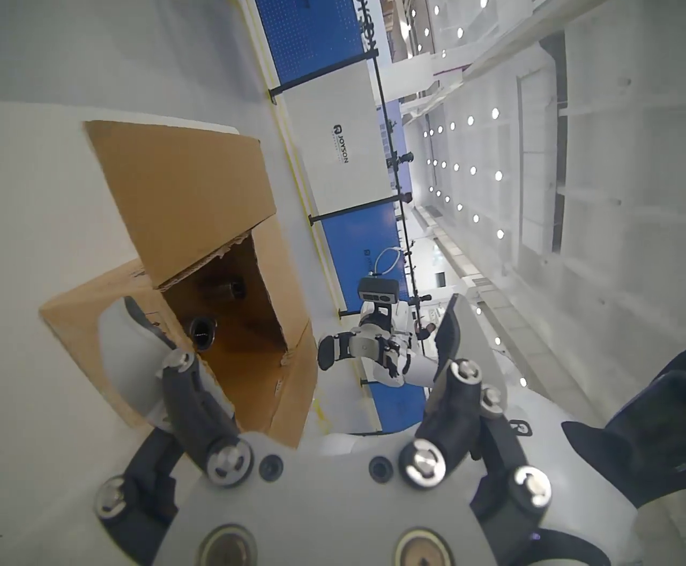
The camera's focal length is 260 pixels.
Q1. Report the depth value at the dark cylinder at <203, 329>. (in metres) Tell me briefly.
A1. The distance from the camera to the dark cylinder at <203, 329> is 0.371 m.

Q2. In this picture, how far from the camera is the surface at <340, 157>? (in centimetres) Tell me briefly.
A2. The surface at <340, 157> lies at roughly 281.3 cm from the camera.

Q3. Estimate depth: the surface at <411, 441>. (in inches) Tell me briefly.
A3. The surface at <411, 441> lies at roughly 2.4 in from the camera.

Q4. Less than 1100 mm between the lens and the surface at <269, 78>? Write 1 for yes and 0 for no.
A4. 0

